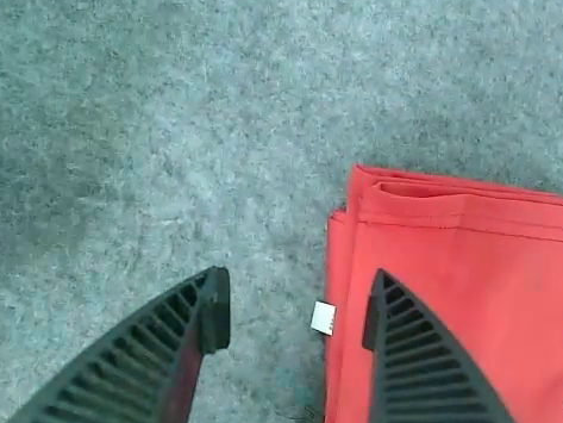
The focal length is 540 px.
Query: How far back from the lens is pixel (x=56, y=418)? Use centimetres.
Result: 8.4 centimetres.
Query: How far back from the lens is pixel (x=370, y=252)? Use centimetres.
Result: 26.4 centimetres.
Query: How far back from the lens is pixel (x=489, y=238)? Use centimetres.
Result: 27.4 centimetres.
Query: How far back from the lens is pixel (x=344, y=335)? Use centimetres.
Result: 26.5 centimetres.
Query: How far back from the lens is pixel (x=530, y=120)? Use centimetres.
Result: 32.7 centimetres.
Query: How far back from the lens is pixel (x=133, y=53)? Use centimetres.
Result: 28.4 centimetres.
